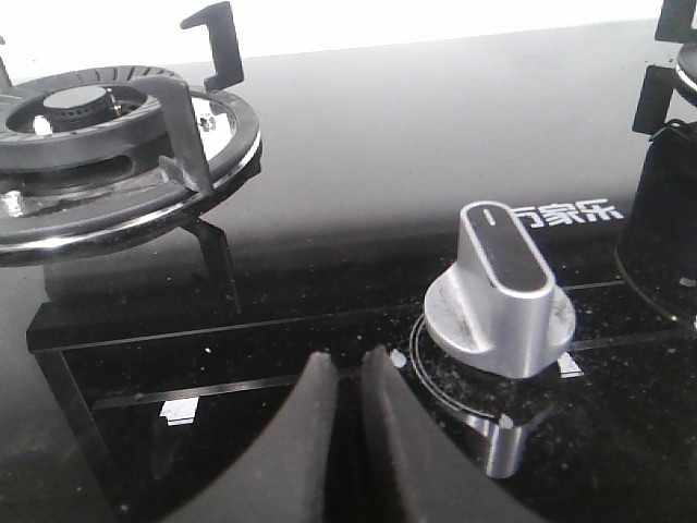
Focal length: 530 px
What's the grasp width for the silver knob? (in cm) A rough figure will do. Return JSON. Answer: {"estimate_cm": 4}
depth from camera for the silver knob
(in cm) A rough figure will do. Return JSON. Answer: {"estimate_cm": 13}
